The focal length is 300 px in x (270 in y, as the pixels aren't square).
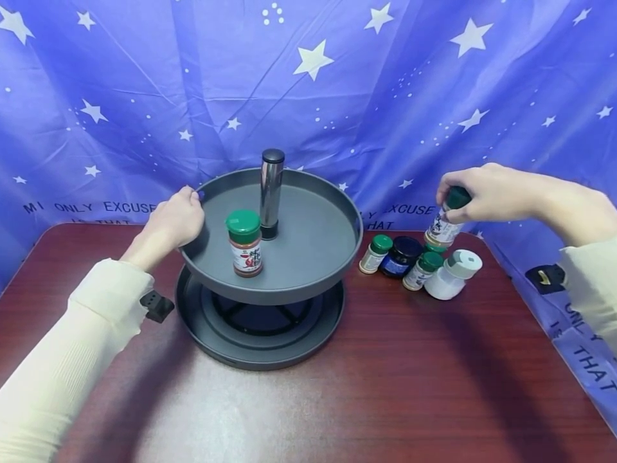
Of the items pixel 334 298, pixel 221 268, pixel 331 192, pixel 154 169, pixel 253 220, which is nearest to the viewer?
pixel 253 220

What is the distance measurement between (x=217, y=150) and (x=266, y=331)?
0.349m

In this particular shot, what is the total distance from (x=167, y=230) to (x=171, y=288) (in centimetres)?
25.9

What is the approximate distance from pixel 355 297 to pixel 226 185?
0.346 meters

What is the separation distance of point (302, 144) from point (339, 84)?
109 millimetres

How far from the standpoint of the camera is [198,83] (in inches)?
15.45

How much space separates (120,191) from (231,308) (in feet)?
1.133

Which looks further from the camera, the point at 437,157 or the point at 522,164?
the point at 522,164

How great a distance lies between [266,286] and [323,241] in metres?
0.112

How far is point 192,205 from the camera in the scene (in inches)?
14.96

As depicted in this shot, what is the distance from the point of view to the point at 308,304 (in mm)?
564

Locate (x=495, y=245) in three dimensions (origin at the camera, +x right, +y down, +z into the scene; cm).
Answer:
(40.6, 3.3, 73.1)

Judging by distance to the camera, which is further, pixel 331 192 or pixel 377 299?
pixel 377 299

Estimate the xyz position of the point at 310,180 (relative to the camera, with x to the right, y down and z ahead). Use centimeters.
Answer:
(0.2, -8.8, 48.0)

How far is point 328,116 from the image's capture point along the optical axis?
0.465 meters

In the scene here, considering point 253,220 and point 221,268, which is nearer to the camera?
point 253,220

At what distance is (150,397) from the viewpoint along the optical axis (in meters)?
0.421

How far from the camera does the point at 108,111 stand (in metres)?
0.426

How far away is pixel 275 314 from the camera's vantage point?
536 mm

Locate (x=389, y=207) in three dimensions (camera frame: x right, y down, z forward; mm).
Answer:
(173, -58, 690)

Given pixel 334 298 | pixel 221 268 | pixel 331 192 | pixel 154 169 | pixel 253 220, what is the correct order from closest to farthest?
pixel 253 220 → pixel 221 268 → pixel 331 192 → pixel 154 169 → pixel 334 298

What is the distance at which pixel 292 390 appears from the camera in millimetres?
469

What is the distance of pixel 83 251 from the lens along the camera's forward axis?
1.780 ft
